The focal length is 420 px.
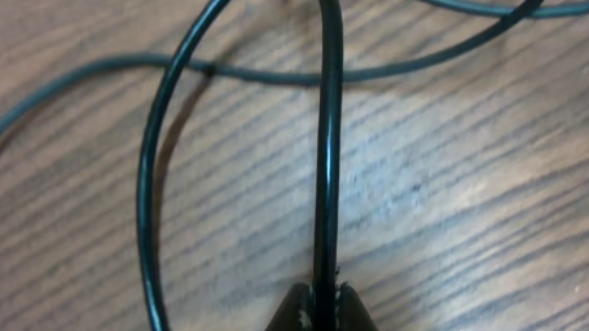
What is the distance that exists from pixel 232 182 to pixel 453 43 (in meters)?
0.099

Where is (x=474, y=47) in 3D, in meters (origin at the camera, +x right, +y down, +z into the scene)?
(0.068, -0.045, 0.154)

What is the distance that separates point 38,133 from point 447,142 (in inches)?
6.10

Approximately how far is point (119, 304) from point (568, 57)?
7.27 inches

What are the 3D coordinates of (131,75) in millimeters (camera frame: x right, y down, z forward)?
(-64, -36, 170)

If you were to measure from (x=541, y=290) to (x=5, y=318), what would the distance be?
18.2 cm

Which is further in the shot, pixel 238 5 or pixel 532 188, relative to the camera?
pixel 238 5

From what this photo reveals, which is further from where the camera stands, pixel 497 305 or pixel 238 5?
pixel 238 5

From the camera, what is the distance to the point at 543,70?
0.148 m

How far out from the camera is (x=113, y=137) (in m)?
0.165

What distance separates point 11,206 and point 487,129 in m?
0.177

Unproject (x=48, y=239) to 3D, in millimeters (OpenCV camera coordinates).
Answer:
(-88, 27, 158)

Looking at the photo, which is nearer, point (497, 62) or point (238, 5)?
point (497, 62)

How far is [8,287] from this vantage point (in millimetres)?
156

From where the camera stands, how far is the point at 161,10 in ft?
0.578

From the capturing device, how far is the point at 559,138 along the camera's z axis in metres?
0.142

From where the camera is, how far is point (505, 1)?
0.515 ft

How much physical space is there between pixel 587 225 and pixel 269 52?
0.426 ft

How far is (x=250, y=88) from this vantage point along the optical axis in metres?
0.162

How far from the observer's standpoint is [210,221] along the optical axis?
5.98 inches

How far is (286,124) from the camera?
15.7cm
